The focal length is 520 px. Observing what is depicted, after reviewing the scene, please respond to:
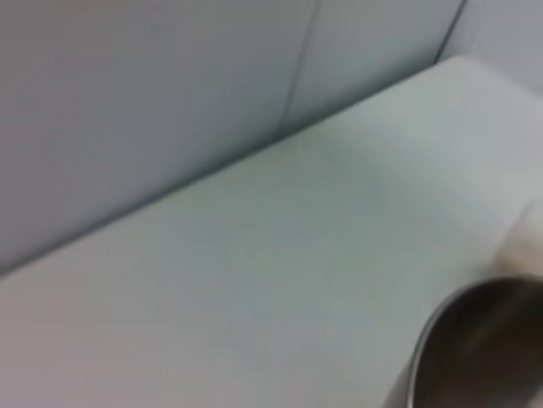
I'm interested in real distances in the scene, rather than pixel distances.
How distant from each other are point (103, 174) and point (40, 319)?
0.360ft

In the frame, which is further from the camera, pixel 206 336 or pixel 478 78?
pixel 478 78

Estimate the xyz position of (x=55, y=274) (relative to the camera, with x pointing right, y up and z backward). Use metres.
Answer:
(-0.149, -0.048, -0.369)

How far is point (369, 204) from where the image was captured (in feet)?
1.571

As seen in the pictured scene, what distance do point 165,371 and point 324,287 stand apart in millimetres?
136

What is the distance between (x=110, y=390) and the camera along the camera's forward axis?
320mm

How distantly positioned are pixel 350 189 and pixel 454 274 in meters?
0.119

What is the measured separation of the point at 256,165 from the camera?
0.486m

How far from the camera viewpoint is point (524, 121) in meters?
0.639

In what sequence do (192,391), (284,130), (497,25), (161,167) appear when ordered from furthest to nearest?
(497,25) > (284,130) > (161,167) > (192,391)

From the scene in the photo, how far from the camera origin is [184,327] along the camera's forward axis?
359mm

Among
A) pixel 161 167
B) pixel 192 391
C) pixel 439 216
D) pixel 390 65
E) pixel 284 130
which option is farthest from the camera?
pixel 390 65

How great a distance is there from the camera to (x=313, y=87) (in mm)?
534

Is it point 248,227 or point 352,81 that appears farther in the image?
point 352,81

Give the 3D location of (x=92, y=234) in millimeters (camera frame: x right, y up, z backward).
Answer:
(-134, -22, -400)

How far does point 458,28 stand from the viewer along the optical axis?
77.1 cm

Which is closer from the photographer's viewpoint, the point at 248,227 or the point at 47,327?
the point at 47,327

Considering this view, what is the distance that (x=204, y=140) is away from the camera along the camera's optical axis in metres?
0.445

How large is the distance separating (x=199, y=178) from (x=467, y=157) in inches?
11.60

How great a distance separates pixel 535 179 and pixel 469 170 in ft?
0.247

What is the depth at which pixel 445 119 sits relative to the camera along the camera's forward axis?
0.608 m

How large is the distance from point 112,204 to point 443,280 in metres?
0.278

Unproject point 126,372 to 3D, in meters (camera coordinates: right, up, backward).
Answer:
(-0.088, -0.106, -0.330)
